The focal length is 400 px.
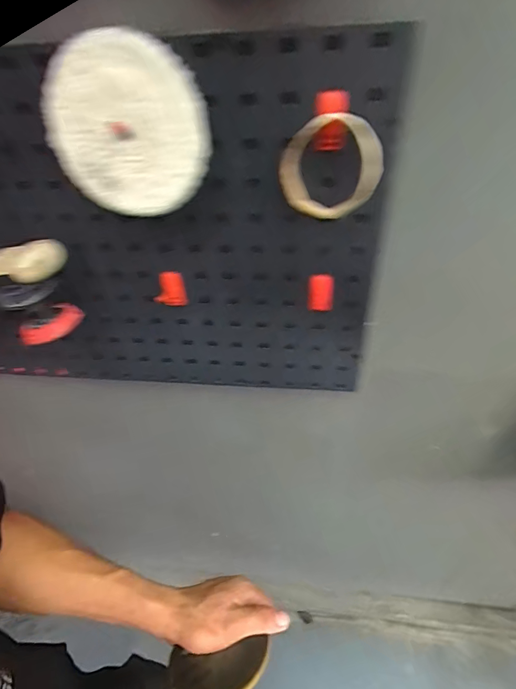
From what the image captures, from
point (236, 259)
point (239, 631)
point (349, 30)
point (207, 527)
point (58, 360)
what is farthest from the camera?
point (207, 527)

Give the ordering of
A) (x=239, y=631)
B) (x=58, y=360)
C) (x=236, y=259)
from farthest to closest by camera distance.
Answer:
(x=58, y=360) > (x=236, y=259) > (x=239, y=631)

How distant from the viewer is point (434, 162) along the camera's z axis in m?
0.403

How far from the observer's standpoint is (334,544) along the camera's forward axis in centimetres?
103.1

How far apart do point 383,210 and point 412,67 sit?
0.417ft

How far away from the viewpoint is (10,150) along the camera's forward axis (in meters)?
0.433

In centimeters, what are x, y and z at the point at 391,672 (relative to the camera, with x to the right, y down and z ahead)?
(36.1, 88.8, 107.6)

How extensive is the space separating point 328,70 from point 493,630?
55.05 inches

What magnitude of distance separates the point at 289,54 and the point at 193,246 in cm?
21.6

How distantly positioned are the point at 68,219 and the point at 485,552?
1.159 metres

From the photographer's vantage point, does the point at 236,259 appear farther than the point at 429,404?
No

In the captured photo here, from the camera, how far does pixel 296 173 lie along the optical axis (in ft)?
1.304

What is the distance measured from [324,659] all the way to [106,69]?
1400 mm

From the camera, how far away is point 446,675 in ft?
3.470

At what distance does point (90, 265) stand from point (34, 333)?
11.0cm

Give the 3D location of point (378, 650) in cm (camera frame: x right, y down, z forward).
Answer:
(33.9, 86.0, 111.6)

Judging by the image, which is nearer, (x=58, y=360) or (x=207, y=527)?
(x=58, y=360)

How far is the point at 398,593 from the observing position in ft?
3.651

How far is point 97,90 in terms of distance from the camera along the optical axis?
1.177 ft

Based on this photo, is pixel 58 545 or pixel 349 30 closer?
pixel 349 30

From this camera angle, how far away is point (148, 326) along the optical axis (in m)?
0.576

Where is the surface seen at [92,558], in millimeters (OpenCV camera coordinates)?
(-169, 218, 405)

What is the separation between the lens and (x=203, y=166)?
0.389 m
